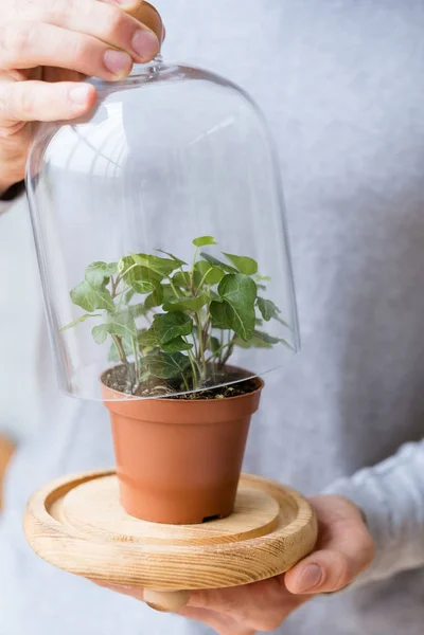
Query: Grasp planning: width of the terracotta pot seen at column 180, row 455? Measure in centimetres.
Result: Around 8.1 cm, I'd say.
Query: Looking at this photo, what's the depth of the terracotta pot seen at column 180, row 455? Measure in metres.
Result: Somewhere near 0.702 m.
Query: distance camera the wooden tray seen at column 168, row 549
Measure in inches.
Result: Close to 25.4 in.
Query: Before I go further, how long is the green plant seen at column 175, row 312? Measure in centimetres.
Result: Estimated 12.8 cm.
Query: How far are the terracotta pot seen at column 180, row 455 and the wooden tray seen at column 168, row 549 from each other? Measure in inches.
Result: The distance is about 2.8 in.
